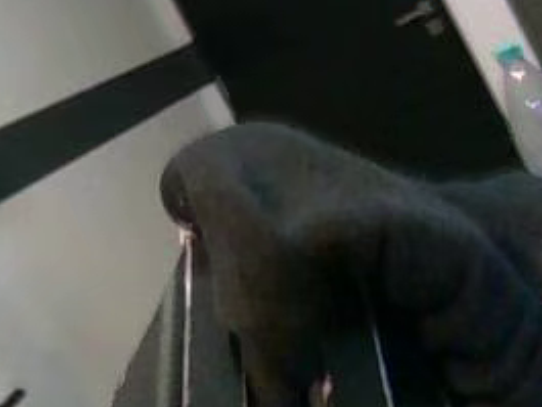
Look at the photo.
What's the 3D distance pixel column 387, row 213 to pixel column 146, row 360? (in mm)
around 27 mm

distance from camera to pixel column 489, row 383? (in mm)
around 80 mm

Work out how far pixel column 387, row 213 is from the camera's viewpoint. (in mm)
around 79 mm

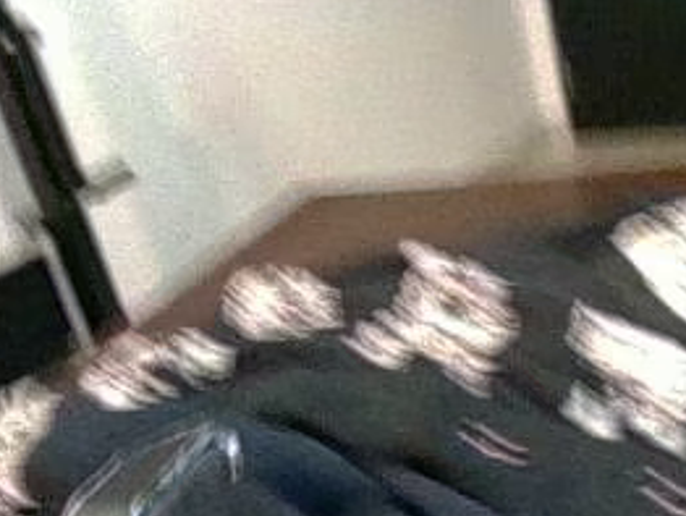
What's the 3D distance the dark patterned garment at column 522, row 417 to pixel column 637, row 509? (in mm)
around 49 mm

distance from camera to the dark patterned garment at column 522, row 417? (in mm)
around 260 mm

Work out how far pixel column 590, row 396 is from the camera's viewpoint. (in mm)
around 266 mm

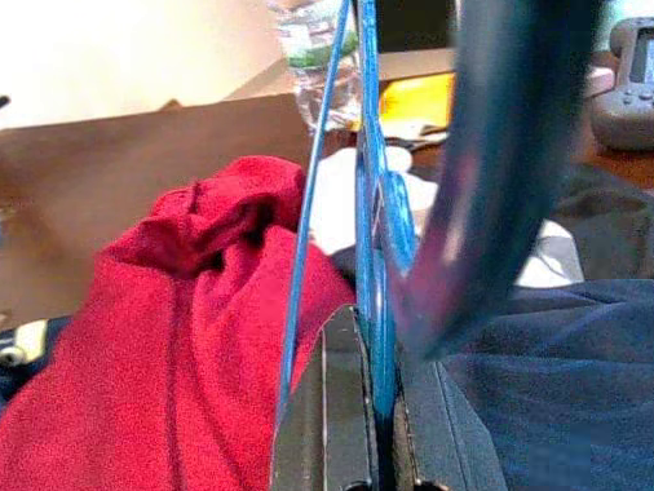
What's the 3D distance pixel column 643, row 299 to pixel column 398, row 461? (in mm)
around 150 mm

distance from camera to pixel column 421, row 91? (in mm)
around 548 mm

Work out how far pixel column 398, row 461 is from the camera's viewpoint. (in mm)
around 70 mm

